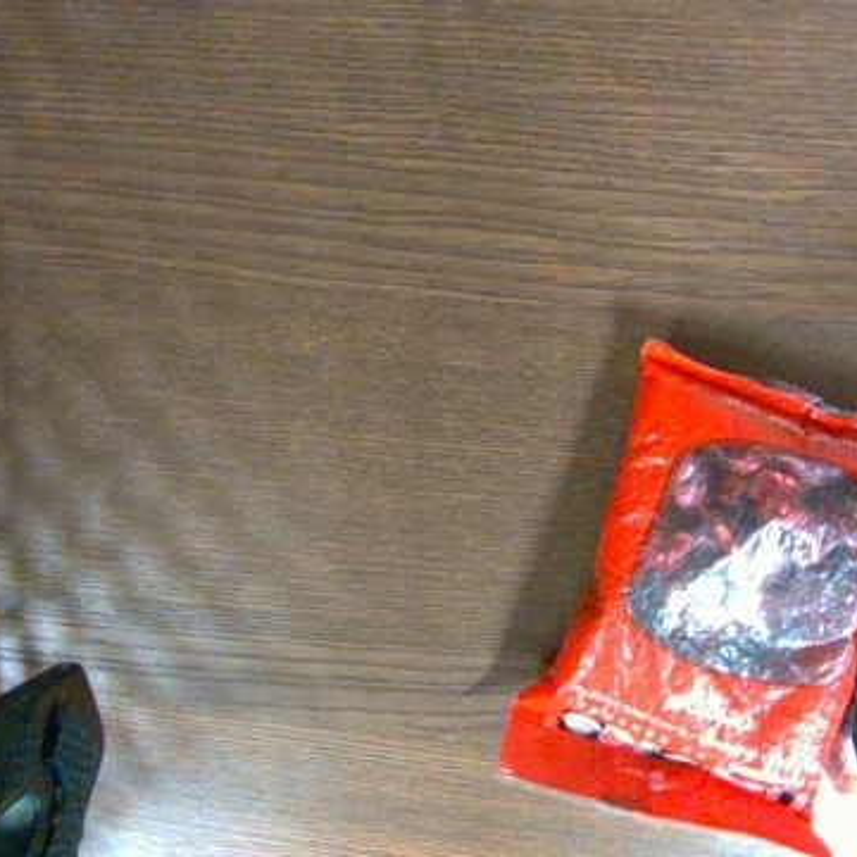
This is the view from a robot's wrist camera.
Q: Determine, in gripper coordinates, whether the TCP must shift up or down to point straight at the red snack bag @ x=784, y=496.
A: Down.
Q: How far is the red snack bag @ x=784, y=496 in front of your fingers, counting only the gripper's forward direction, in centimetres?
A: 14.2 centimetres.
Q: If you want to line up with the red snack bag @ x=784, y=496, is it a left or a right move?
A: Right.
